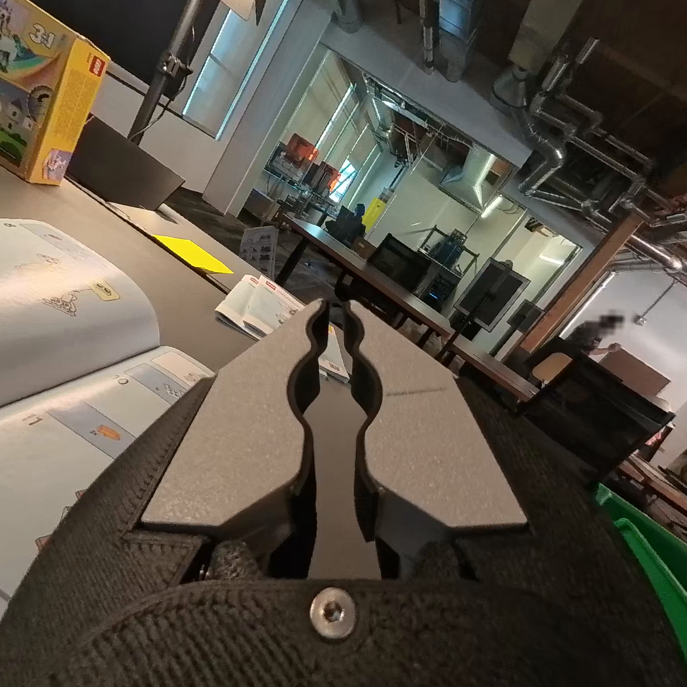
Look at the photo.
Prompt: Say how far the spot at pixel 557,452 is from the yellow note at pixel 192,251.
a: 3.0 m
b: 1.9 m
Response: b

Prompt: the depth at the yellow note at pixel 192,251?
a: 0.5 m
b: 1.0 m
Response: a

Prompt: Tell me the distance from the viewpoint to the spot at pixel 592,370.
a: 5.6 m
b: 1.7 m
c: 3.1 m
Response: b

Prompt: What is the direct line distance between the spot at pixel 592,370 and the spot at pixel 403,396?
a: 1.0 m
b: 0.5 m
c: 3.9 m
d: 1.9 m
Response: d

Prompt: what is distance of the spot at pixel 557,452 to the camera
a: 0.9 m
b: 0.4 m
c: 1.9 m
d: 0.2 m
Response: c

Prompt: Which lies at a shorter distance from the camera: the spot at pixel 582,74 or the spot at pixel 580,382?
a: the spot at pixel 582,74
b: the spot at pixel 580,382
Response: b

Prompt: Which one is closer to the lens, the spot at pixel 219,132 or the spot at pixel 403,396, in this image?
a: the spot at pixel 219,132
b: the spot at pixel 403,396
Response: b

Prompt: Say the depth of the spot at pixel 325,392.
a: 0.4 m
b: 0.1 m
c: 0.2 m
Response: a

